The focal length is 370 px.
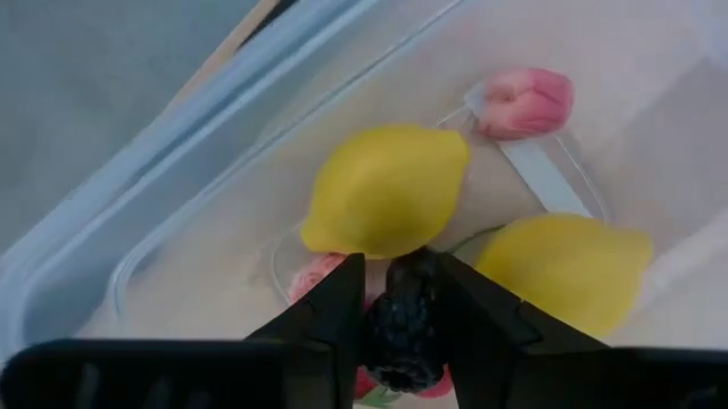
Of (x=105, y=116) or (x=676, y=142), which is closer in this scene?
(x=676, y=142)

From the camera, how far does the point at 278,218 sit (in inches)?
6.00

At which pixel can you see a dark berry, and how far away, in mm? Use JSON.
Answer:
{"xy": [400, 330], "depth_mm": 87}

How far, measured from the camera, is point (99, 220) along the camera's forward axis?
16.4cm

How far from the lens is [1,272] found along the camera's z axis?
169 mm

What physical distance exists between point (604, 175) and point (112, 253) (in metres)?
0.205

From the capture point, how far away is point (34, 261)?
16.9 centimetres

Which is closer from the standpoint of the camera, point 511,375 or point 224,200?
point 511,375

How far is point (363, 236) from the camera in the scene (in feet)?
0.357

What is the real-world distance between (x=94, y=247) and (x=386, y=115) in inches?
5.64

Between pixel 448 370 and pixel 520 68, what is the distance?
0.104 meters

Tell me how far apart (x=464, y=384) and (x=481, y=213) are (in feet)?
0.238

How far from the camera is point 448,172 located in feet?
0.359

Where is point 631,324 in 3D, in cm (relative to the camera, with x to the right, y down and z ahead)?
(9.4, 4.1, 13.0)

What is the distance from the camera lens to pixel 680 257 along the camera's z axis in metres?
0.127

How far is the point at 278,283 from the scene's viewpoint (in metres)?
0.155

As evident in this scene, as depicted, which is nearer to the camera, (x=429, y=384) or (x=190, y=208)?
(x=429, y=384)

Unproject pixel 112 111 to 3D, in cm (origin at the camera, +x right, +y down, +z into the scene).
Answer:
(-11.3, -4.3, 16.2)
